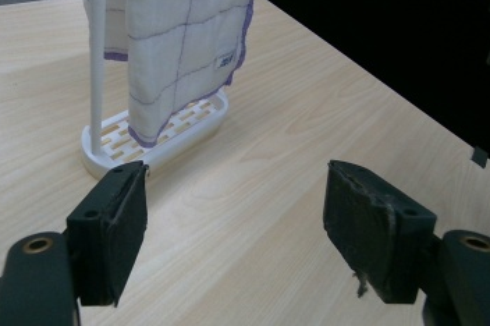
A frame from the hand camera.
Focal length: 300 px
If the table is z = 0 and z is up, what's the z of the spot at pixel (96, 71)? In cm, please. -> 11.4 cm
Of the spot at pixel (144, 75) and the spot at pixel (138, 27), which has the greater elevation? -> the spot at pixel (138, 27)
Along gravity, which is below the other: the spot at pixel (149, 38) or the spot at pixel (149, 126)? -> the spot at pixel (149, 126)
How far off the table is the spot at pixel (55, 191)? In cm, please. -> 0.0 cm
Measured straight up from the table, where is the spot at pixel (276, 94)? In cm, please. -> 0.0 cm
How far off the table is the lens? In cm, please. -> 23.7 cm
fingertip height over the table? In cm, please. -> 14.9 cm
